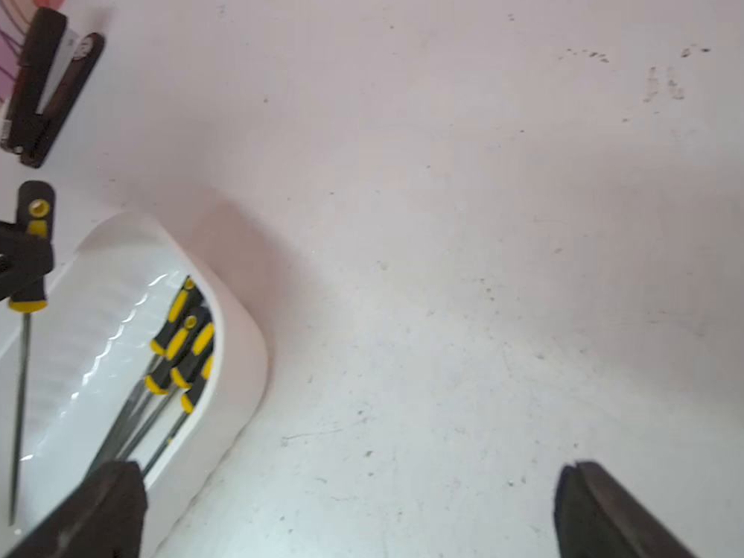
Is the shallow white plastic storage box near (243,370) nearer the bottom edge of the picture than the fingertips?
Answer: No
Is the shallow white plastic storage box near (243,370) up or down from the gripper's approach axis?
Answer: Down
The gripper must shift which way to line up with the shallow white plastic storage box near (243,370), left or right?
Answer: Left
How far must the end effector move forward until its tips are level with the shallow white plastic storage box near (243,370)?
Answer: 6.0 in
